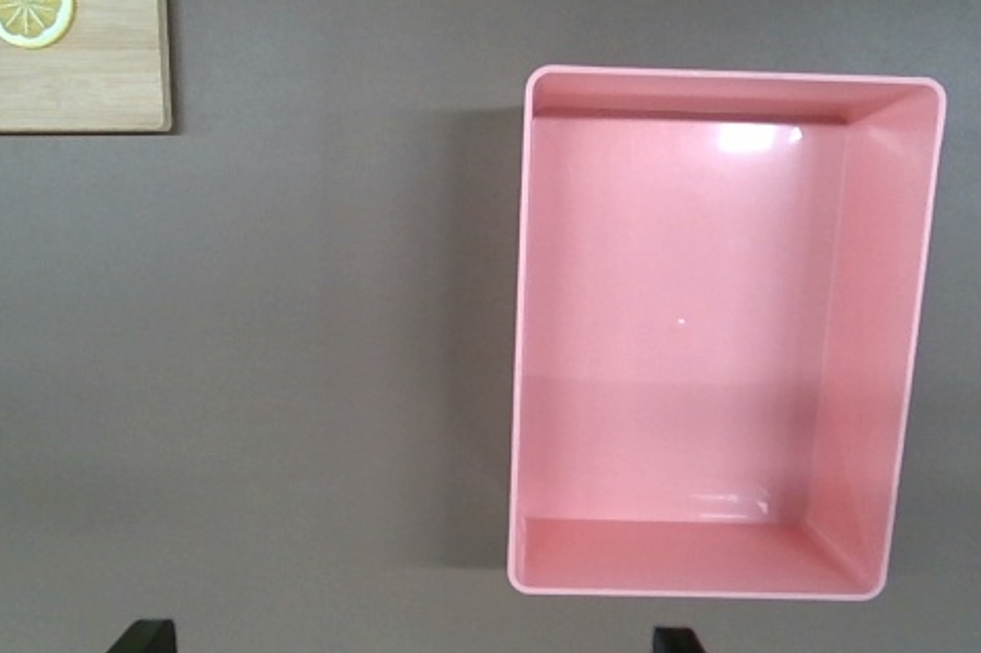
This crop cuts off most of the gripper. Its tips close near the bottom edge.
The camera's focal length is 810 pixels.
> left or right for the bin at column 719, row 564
right
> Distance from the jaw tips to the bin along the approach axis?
14.6 inches
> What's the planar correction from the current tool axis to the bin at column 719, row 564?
right 7.1 inches / down 5.2 inches
